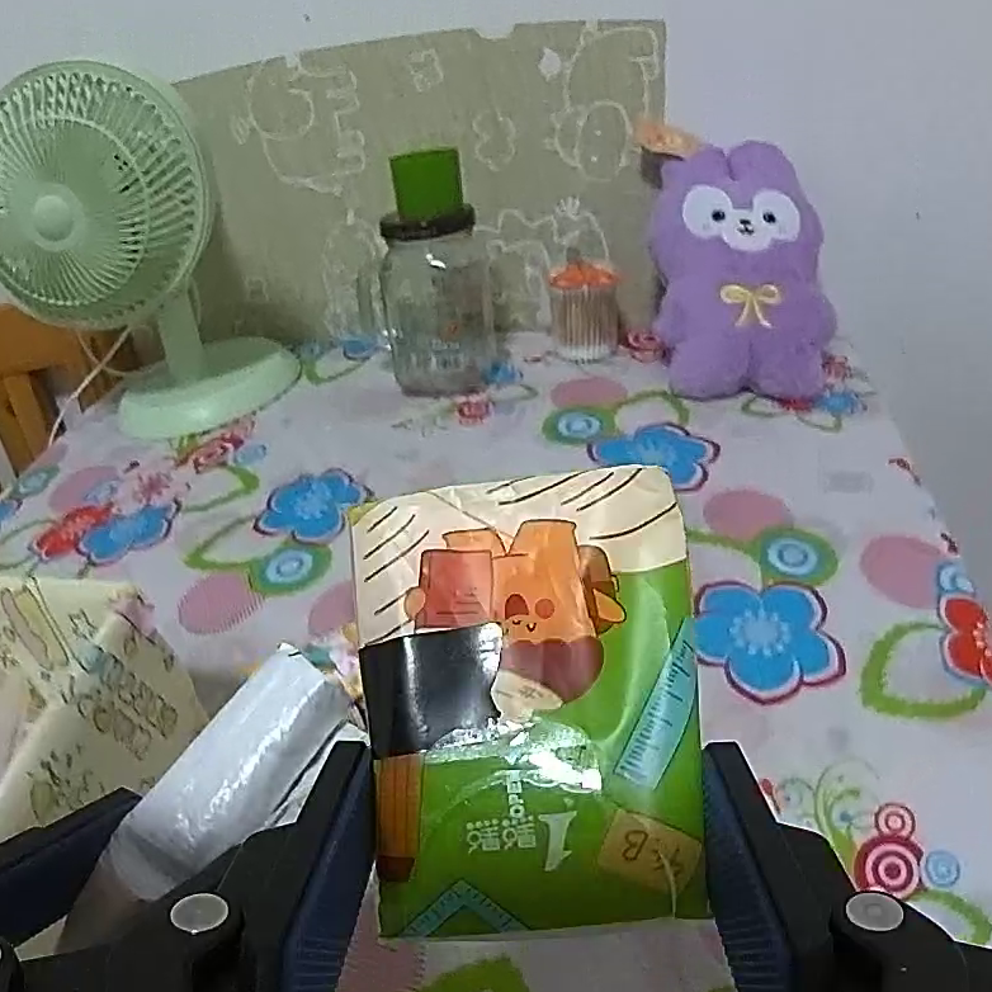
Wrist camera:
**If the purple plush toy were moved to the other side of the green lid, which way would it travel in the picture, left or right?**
left

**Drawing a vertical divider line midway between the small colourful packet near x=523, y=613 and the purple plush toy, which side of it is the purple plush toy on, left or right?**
right

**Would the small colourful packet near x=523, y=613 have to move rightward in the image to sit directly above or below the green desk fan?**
no

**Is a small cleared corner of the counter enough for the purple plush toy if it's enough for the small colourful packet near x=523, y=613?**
no

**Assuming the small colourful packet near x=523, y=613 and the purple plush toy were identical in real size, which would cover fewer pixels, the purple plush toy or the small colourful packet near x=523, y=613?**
the purple plush toy

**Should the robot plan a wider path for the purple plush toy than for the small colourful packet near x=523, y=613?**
yes

